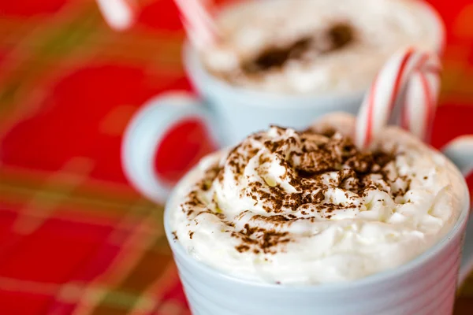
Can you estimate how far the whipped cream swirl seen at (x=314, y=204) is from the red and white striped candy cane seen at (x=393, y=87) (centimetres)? 6.0 cm
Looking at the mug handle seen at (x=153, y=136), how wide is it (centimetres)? 3.3 cm
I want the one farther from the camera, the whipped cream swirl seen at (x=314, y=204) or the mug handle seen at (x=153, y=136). the mug handle
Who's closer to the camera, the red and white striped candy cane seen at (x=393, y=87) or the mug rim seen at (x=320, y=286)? the mug rim
